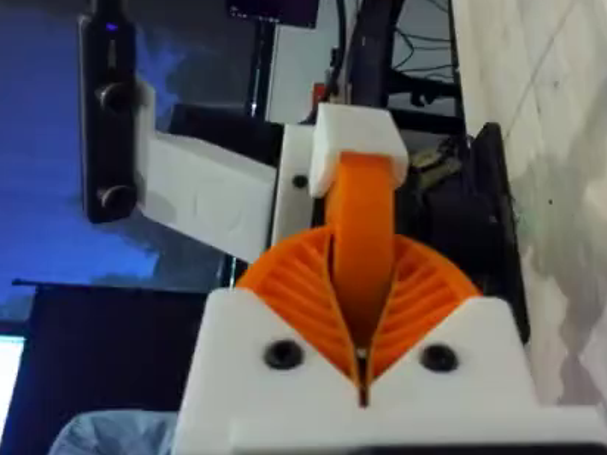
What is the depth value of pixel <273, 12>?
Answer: Approximately 200 cm.
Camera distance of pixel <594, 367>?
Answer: Around 31 cm.
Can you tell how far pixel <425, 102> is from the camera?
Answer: Around 102 cm.
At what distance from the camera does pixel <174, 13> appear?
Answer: Pixel <174, 13> sits about 261 cm away.
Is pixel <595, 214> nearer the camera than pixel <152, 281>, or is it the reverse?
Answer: Pixel <595, 214>, it seems.
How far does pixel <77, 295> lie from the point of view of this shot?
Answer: It's roughly 178 cm from the lens.
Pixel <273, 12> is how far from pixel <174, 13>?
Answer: roughly 81 cm
